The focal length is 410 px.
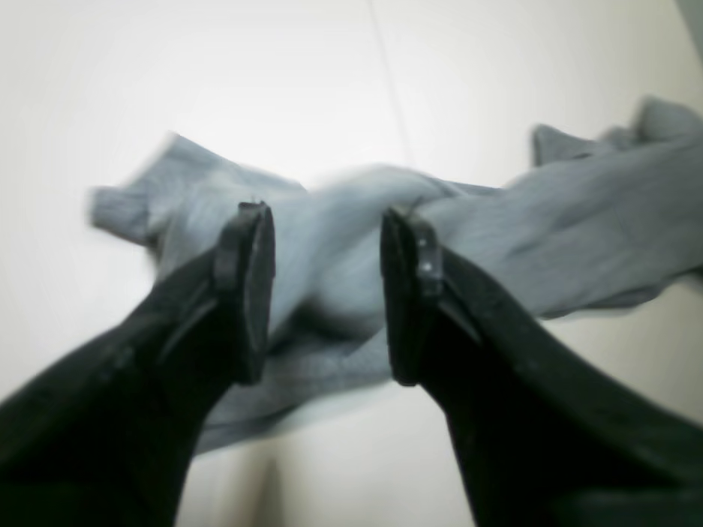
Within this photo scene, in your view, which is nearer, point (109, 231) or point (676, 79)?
point (109, 231)

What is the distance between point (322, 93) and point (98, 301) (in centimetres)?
22.1

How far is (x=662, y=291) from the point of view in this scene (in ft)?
1.27

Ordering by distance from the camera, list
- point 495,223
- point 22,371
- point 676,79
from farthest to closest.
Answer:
1. point 676,79
2. point 495,223
3. point 22,371

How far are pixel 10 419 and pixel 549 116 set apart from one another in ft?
1.47

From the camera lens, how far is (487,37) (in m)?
0.40

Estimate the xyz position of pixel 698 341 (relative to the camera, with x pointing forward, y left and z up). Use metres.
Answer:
(0.388, -0.320, -0.072)

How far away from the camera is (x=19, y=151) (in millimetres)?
241

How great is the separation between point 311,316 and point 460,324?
18.7 cm

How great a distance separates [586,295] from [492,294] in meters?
0.31

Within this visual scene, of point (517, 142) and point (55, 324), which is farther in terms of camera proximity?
point (517, 142)

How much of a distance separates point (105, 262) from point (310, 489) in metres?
0.19

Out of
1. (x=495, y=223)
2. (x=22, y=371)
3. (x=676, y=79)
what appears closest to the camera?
(x=22, y=371)

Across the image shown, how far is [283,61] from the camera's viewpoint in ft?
1.05

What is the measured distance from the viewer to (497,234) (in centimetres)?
32.2

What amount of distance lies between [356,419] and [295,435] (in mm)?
40

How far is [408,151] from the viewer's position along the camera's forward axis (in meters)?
0.33

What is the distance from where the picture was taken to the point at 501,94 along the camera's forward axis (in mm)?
385

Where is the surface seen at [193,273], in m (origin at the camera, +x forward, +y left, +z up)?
(0.083, 0.033, -0.002)

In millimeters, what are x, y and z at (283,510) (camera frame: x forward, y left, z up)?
(235, 40, -145)

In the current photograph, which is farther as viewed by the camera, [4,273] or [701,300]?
[701,300]

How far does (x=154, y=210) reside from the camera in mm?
252

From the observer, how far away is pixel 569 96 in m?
0.41
